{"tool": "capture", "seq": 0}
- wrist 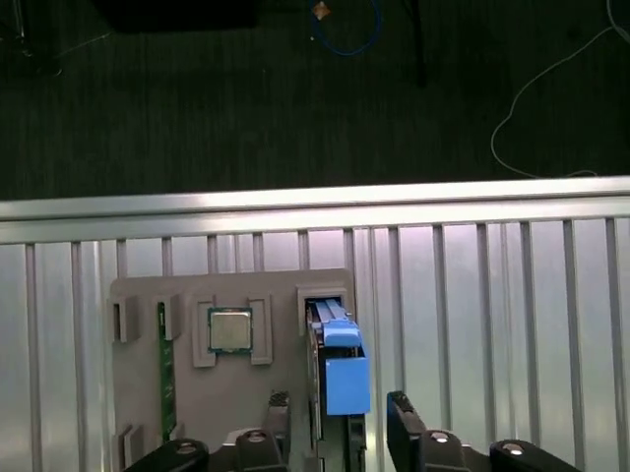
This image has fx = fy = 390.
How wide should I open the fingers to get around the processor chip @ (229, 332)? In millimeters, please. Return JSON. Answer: {"value_mm": 35}
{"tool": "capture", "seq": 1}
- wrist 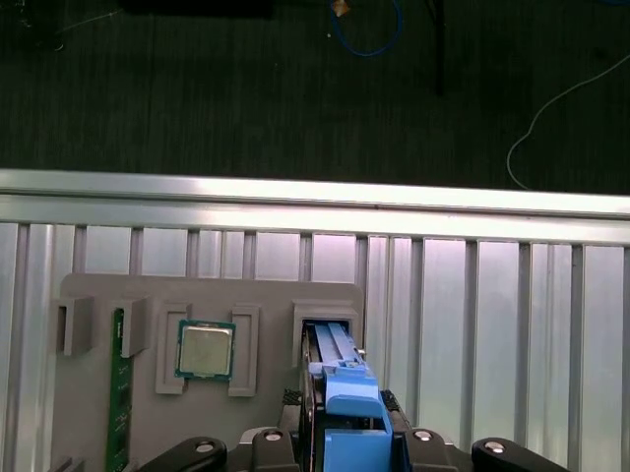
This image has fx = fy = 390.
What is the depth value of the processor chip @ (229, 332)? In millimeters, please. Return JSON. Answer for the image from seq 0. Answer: {"value_mm": 317}
